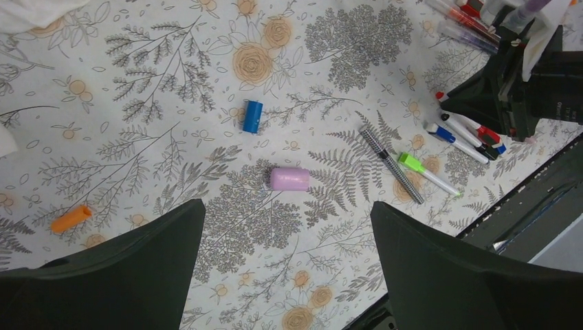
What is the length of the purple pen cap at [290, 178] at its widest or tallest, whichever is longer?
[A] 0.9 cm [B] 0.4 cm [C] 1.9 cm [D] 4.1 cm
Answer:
[D]
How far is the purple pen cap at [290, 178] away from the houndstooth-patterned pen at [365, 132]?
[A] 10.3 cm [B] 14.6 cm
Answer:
[A]
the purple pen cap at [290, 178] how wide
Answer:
2.4 cm
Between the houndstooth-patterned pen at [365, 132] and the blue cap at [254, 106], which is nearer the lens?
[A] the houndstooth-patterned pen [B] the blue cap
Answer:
[B]
